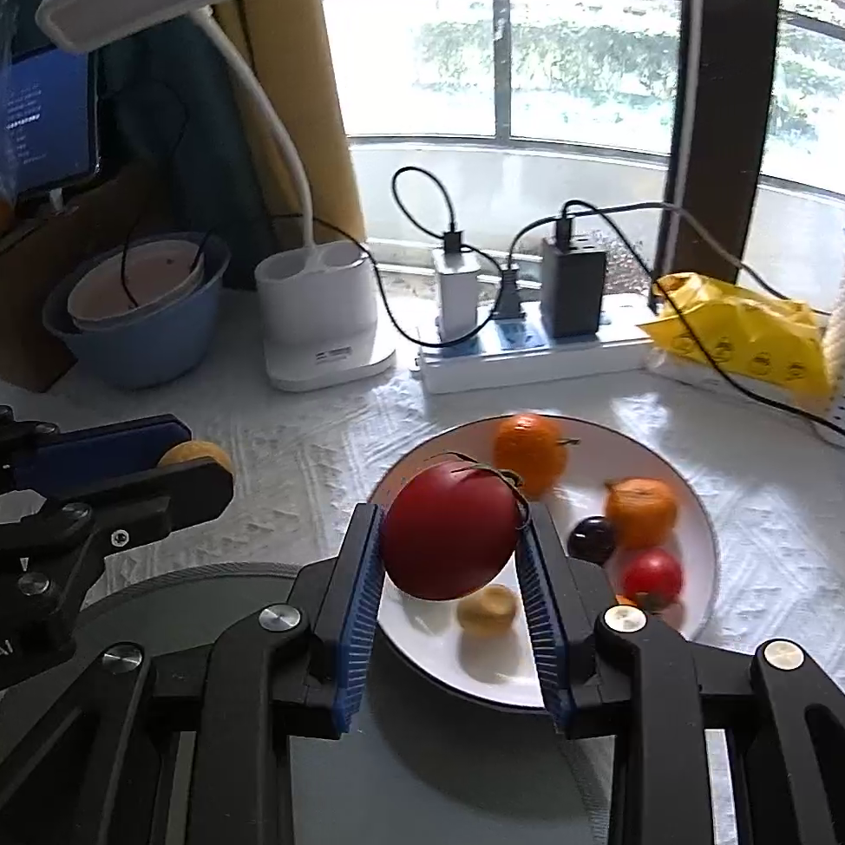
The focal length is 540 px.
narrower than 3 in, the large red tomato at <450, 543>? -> Yes
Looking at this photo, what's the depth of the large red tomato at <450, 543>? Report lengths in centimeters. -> 10.6 cm
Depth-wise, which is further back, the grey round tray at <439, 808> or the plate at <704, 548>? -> The plate
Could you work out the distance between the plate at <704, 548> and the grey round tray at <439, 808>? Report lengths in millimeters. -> 173 mm
